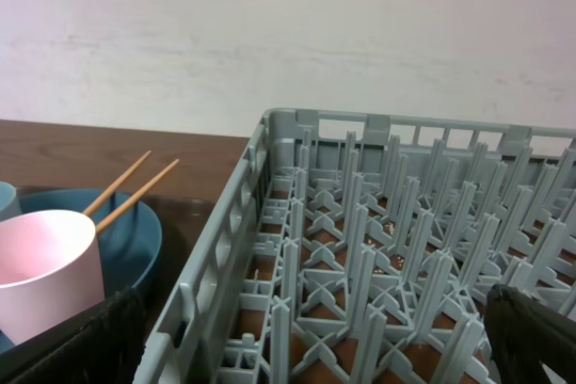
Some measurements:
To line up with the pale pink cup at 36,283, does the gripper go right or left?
left
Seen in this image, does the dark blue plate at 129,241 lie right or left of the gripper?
left
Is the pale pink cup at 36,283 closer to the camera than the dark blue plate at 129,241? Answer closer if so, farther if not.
closer
